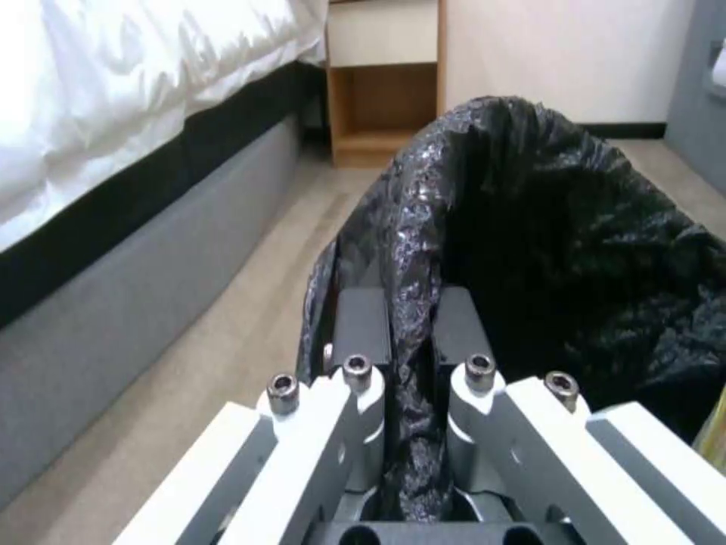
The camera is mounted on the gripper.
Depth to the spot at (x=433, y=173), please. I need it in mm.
Estimated at 123 mm.
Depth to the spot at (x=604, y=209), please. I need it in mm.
Estimated at 186 mm.
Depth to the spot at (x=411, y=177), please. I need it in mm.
Estimated at 123 mm.
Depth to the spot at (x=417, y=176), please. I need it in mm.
Estimated at 122 mm.
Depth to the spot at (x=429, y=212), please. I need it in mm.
Estimated at 115 mm.
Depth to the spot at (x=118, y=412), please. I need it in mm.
Estimated at 609 mm.
